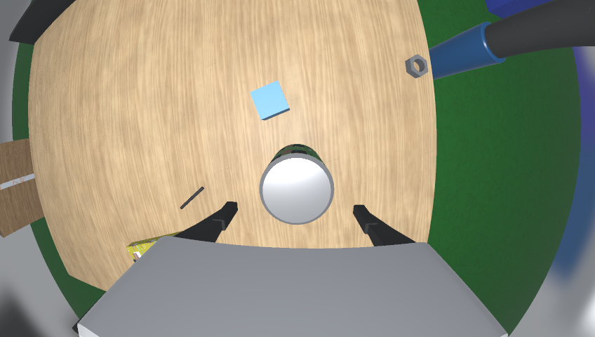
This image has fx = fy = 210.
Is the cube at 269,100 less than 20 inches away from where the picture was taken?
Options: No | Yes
Yes
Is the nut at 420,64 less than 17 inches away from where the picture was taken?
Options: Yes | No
Yes
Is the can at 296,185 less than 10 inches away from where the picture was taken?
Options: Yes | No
Yes
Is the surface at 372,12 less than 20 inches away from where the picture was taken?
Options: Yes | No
Yes
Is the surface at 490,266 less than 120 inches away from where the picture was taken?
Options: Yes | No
Yes
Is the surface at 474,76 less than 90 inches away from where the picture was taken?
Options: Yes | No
Yes
